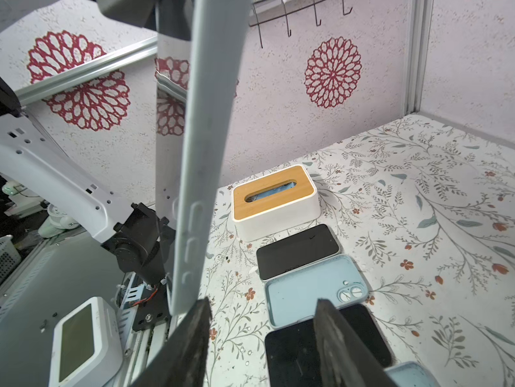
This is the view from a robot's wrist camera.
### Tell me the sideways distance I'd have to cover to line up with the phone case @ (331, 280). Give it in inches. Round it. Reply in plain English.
I'd say 4 in right.

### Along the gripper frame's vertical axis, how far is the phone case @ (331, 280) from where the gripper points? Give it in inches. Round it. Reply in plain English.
It's 7 in down in the gripper's frame.

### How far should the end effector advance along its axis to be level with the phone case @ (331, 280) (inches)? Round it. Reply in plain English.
The phone case @ (331, 280): 7 in.

